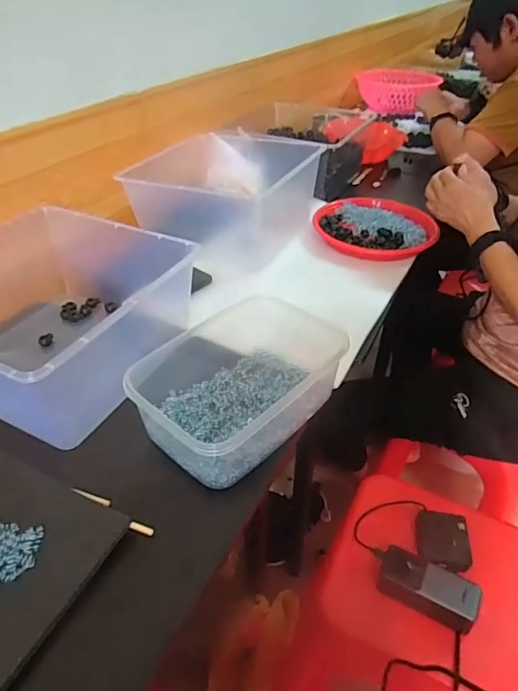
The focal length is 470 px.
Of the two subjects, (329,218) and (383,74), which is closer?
(329,218)

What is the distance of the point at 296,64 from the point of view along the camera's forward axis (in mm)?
1467

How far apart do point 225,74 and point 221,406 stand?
86.1 cm

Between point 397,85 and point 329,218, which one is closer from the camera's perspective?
point 329,218

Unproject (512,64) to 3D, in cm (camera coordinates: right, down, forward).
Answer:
(68.9, -76.4, 126.6)

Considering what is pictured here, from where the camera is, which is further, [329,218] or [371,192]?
[371,192]

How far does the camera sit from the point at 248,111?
3.882 feet

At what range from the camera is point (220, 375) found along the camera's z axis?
0.631 m

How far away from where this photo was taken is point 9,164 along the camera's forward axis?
0.677m

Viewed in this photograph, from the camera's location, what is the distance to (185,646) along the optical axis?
105.3 centimetres

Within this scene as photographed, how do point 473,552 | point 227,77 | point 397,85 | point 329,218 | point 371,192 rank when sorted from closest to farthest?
point 473,552, point 329,218, point 227,77, point 371,192, point 397,85

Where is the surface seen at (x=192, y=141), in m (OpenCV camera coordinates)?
(-0.143, -0.438, 1.002)

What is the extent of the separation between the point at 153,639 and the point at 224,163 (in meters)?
0.910

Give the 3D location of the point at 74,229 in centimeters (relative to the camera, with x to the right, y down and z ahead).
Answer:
(-29.1, -18.3, 73.6)

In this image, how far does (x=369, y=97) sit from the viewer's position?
1769 mm

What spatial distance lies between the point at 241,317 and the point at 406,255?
0.381m

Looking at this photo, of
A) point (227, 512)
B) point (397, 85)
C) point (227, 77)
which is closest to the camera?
point (227, 512)

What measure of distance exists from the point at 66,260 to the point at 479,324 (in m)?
0.747

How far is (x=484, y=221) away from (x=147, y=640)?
756 mm

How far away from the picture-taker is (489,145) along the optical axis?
121.4cm

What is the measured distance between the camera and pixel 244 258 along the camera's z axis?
849mm

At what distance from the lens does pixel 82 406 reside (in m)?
0.573

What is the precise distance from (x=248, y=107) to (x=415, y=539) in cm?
104.7
